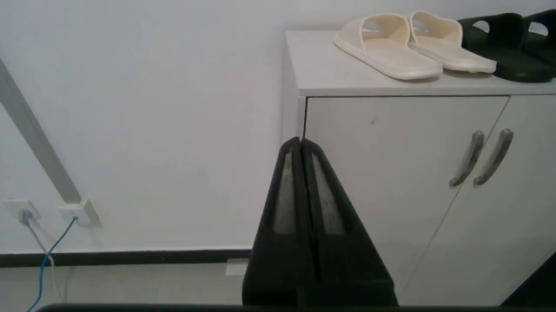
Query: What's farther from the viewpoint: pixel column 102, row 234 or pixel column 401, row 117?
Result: Comparing pixel column 401, row 117 and pixel column 102, row 234, the more distant object is pixel column 102, row 234.
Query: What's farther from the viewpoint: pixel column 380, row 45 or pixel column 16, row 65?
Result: Comparing pixel column 16, row 65 and pixel column 380, row 45, the more distant object is pixel column 16, row 65.
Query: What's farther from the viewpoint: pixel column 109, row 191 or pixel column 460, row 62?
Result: Comparing pixel column 460, row 62 and pixel column 109, row 191, the more distant object is pixel column 109, row 191.
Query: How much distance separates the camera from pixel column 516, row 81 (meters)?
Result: By my estimate, pixel column 516, row 81 is 0.299 m from the camera.
